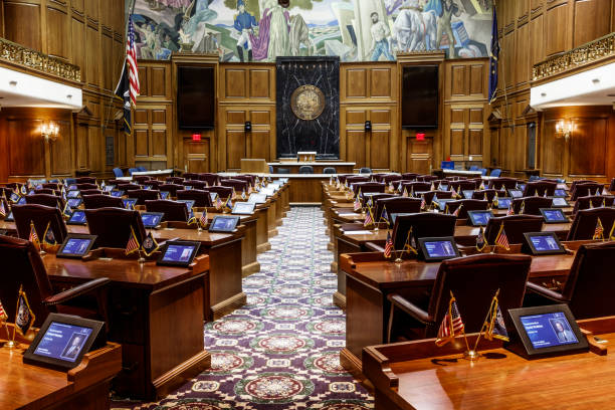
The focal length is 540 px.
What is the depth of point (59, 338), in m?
2.07
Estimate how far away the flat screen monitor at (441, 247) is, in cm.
378.3
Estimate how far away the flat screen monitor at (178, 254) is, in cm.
383.6
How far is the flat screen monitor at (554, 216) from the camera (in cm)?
576.2
